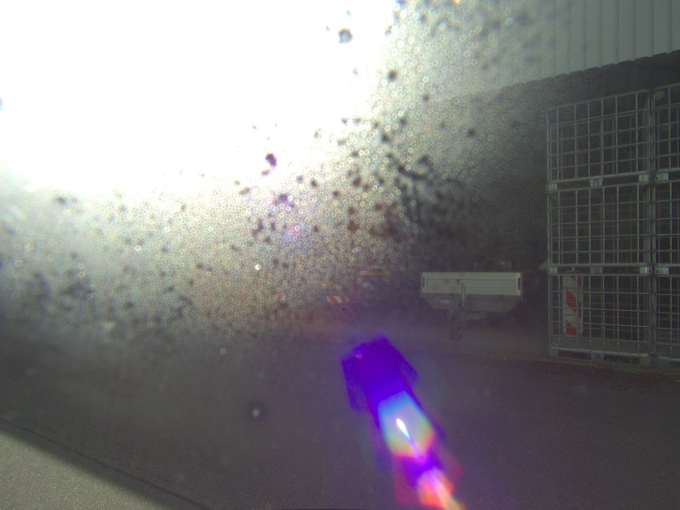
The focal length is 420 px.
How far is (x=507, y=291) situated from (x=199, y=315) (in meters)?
7.52

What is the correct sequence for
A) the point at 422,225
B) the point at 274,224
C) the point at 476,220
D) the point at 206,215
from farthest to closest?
1. the point at 206,215
2. the point at 422,225
3. the point at 476,220
4. the point at 274,224

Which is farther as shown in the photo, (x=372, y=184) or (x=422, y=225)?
(x=422, y=225)

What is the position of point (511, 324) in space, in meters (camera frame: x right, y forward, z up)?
(3.82, 9.53, -1.49)

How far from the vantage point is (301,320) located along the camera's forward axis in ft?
31.9

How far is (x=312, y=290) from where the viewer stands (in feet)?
32.0

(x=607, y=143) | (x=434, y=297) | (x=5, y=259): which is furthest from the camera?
(x=5, y=259)

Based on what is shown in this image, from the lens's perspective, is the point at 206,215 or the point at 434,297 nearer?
the point at 434,297

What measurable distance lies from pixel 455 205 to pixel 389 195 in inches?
145

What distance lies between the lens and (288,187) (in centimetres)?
1906

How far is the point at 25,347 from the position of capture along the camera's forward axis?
7092 mm

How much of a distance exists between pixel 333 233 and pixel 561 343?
24.4ft

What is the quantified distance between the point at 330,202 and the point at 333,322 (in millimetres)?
12746

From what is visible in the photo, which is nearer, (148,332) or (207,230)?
(148,332)

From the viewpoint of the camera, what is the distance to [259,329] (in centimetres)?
867

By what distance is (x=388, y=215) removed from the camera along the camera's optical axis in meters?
22.8

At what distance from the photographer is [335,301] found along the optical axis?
348 inches

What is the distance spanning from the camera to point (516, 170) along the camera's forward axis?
15.7 meters

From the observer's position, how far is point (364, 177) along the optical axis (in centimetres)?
1712

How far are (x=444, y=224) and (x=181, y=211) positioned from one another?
15.8 m

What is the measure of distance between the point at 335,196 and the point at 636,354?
1593cm

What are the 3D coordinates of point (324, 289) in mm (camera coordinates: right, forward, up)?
(-358, 9342, -752)

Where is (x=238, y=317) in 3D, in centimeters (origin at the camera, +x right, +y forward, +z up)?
(-259, 1053, -153)
